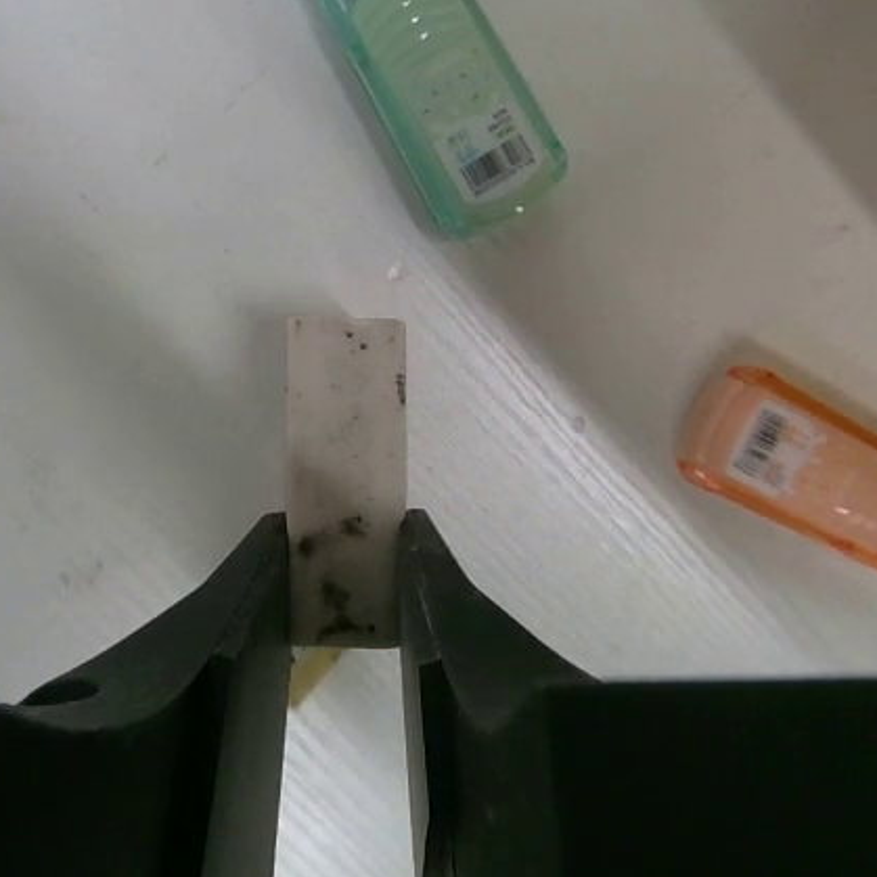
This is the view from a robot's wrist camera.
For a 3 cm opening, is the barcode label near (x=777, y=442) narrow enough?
yep

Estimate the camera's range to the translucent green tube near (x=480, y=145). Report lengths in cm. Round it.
About 15 cm from the camera.

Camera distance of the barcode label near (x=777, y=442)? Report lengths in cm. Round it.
16 cm.

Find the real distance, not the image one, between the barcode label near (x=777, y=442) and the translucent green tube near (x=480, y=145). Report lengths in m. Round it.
Roughly 0.08 m.

